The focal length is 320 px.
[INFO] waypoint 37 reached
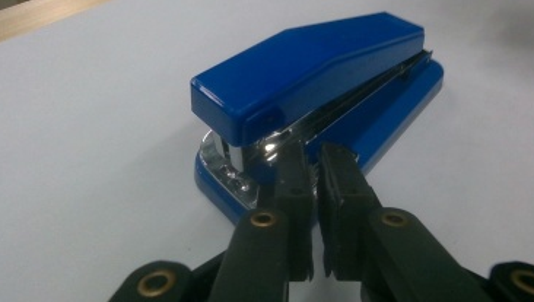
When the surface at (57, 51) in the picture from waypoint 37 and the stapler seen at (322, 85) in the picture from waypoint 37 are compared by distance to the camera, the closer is the stapler seen at (322, 85) in the picture from waypoint 37.
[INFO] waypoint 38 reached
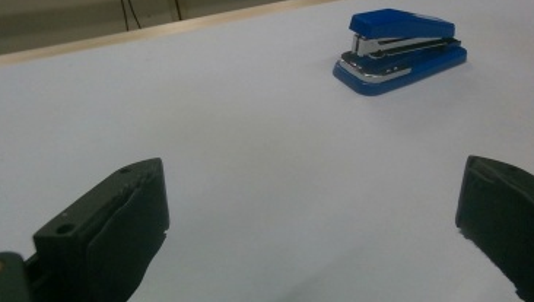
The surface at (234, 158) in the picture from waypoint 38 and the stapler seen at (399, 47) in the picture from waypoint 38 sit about 7 inches from each other.
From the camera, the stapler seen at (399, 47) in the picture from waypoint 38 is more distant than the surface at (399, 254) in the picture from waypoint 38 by 5 inches.
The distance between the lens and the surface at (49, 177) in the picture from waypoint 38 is 8 inches.
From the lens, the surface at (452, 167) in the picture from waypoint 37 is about 5 inches away.
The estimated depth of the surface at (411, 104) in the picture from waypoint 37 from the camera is 6 inches.
